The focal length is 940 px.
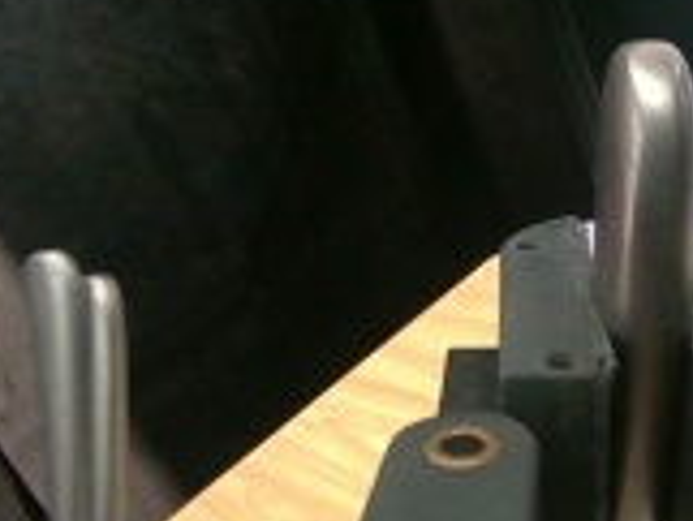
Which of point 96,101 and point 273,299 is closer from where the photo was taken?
point 96,101

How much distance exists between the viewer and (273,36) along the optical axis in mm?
1379

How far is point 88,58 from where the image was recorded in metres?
1.260

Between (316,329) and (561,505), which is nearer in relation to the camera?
(561,505)

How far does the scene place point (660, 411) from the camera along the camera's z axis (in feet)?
0.271

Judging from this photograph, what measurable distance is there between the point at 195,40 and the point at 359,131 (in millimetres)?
286

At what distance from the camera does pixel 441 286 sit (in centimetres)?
158.9

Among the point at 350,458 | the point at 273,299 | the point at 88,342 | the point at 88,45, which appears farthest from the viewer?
the point at 273,299

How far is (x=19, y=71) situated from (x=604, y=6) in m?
0.838

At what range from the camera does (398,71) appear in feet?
4.925

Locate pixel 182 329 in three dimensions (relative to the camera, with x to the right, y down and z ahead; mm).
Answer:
(-214, 94, 1359)

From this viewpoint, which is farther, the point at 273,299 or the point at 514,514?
the point at 273,299

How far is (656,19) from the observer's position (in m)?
1.388

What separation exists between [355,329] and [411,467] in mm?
1441

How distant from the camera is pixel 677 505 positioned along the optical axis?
0.272 ft

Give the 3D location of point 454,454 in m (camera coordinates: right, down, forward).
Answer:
(0.008, 0.015, 0.072)

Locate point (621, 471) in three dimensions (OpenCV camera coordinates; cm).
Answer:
(2.6, 2.0, 8.5)

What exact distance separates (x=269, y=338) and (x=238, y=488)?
0.853 metres

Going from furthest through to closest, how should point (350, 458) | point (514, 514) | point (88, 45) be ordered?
point (88, 45)
point (350, 458)
point (514, 514)

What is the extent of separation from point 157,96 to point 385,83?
1.191 feet

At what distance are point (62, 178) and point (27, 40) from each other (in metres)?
0.171

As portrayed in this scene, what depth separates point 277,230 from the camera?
1.418 meters

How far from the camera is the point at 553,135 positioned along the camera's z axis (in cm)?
166.9
